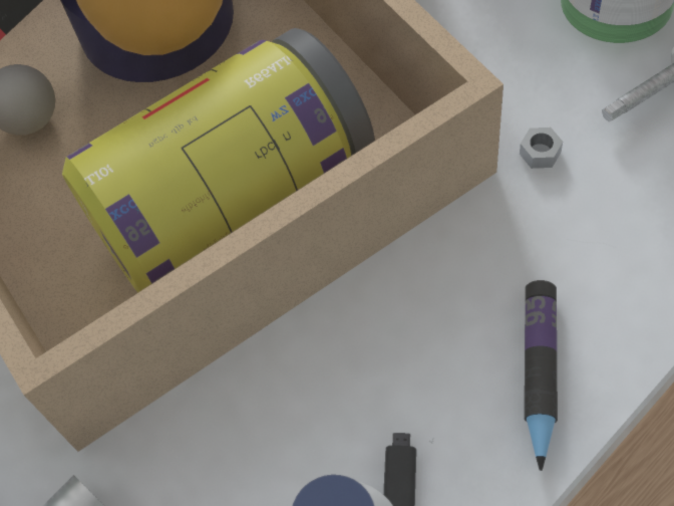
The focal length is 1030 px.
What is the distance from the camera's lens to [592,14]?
58.0 cm

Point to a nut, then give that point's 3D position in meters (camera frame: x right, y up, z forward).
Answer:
(541, 139), at (0.110, 0.061, 0.559)

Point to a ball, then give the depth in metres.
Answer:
(19, 99), 0.564 metres

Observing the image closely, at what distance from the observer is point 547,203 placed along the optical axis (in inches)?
21.45

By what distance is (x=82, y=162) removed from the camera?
0.480m

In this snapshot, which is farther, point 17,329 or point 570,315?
point 570,315

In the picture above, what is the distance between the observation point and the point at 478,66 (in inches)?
19.62

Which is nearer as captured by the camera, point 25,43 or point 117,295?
point 117,295

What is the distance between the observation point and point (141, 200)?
0.469 metres

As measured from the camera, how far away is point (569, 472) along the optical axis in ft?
1.557

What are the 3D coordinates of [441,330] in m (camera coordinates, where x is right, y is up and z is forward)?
(0.052, -0.039, 0.515)

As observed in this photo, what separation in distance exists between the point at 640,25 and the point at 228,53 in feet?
0.772

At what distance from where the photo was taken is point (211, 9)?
1.700 feet

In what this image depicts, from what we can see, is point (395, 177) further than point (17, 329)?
Yes

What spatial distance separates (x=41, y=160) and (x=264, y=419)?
0.679ft

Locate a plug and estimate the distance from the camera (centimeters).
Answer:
(400, 471), 47.4 centimeters

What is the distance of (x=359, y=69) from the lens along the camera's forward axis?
0.596 metres

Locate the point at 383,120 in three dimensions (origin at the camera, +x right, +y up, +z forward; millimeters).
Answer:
(26, 73, 577)

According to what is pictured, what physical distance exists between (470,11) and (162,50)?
0.194 m

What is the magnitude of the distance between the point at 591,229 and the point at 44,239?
291mm
